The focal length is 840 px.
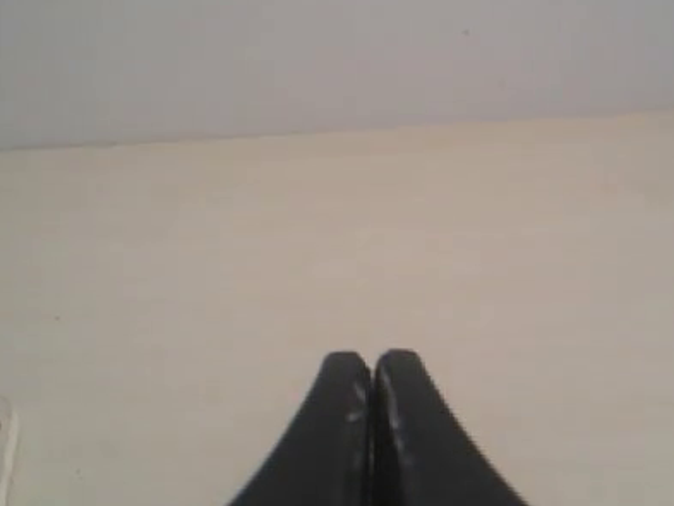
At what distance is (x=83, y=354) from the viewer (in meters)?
0.46

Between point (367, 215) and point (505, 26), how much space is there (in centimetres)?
19.9

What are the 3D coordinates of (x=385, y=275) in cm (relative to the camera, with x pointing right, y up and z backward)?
(2.9, -1.3, -50.7)

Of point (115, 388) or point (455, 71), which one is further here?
point (455, 71)

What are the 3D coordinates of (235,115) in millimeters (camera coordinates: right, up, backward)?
(-82, 111, -681)

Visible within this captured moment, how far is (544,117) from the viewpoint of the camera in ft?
2.23

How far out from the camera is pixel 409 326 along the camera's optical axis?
1.527 ft

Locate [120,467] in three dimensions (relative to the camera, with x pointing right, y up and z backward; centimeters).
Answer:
(-9.7, -9.5, -39.6)

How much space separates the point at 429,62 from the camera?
0.66 metres

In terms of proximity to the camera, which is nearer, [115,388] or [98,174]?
[115,388]

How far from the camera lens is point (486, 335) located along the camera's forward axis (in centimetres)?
45.6

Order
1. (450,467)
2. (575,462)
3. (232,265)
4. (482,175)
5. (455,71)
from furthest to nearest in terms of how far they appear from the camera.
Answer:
1. (455,71)
2. (482,175)
3. (232,265)
4. (575,462)
5. (450,467)

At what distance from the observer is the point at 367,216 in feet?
1.85

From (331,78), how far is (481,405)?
335mm

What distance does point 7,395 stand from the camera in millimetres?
439

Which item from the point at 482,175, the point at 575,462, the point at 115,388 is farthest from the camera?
the point at 482,175

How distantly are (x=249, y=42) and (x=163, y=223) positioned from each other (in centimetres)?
16.9

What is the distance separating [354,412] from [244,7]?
0.57m

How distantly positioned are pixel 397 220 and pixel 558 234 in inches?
4.09

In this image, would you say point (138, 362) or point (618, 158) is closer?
point (138, 362)

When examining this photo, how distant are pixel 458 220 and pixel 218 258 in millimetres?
157

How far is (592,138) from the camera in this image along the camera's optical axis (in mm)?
639

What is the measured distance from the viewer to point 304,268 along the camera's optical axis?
1.696 feet
